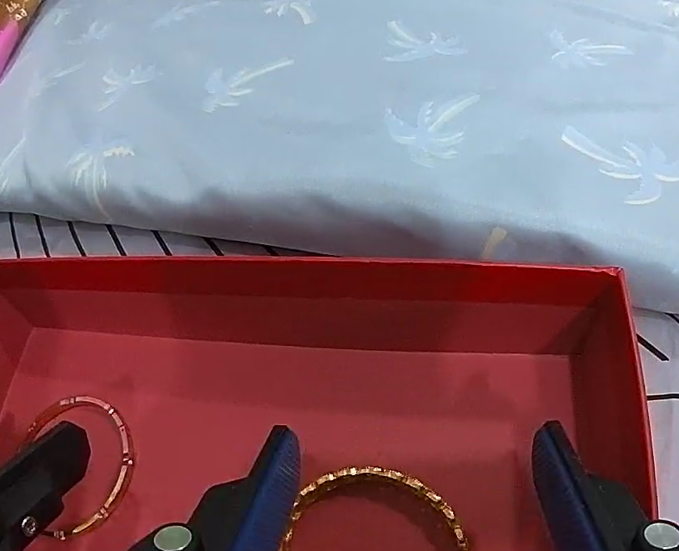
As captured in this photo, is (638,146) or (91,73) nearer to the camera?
(638,146)

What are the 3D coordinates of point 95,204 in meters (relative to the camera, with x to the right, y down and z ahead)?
(-0.113, -0.034, 0.219)

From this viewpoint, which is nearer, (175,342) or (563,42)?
(175,342)

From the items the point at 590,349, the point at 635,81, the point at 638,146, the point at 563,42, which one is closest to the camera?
the point at 590,349

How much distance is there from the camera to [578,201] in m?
0.165

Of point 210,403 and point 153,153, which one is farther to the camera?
point 153,153

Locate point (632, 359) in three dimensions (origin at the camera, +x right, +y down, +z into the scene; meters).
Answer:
(0.075, 0.021, 0.116)

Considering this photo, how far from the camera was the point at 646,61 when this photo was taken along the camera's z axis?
0.700ft

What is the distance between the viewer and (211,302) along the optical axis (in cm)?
17.4

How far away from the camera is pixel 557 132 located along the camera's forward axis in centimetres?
18.8

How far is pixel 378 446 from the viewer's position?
15.7 centimetres

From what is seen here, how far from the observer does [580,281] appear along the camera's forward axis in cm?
13.9

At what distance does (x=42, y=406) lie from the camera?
0.610 ft

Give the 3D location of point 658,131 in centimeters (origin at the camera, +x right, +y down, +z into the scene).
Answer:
(13.1, -6.4, 18.1)

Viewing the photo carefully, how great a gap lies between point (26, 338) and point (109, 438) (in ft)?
0.237

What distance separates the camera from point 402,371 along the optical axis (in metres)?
0.171

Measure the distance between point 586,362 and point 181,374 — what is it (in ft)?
0.472

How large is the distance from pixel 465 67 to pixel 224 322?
6.15 inches

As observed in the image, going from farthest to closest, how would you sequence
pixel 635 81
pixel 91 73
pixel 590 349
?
1. pixel 91 73
2. pixel 635 81
3. pixel 590 349

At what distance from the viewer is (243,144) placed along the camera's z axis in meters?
0.210

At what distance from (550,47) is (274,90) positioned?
138 mm

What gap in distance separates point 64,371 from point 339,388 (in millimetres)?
120

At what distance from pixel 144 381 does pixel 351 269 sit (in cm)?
9.6
